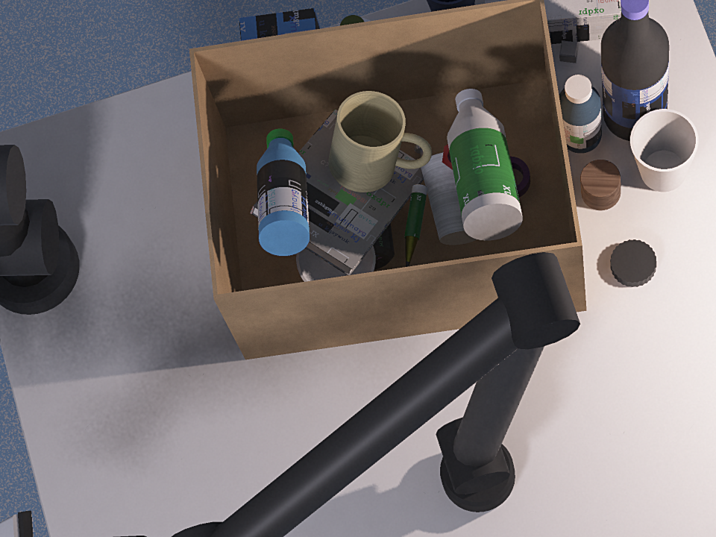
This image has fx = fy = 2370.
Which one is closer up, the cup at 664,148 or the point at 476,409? the point at 476,409
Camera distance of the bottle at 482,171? 8.4 feet
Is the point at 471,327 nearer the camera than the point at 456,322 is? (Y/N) Y
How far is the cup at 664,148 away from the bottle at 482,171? 1.0 feet
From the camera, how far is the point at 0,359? 11.6 feet
